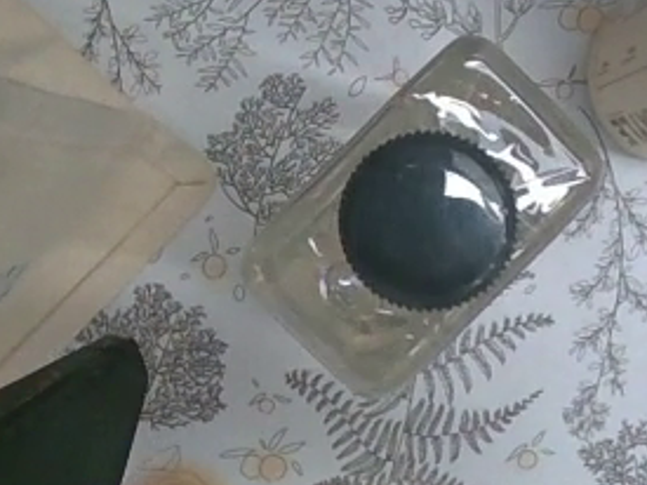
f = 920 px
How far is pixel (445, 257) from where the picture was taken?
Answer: Approx. 17.3 centimetres.
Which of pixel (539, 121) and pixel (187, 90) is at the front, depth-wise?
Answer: Pixel (539, 121).
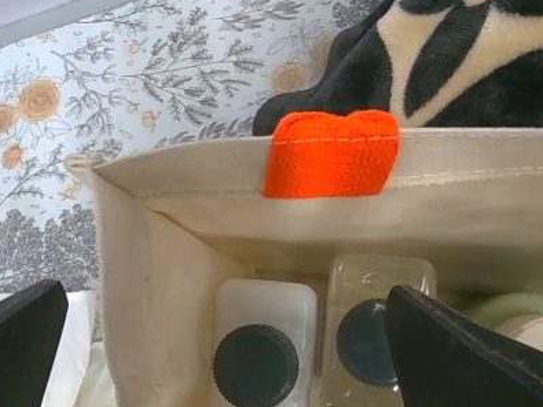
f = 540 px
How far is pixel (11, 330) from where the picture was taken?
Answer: Approx. 11.2 centimetres.
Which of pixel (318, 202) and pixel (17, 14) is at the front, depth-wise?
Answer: Pixel (318, 202).
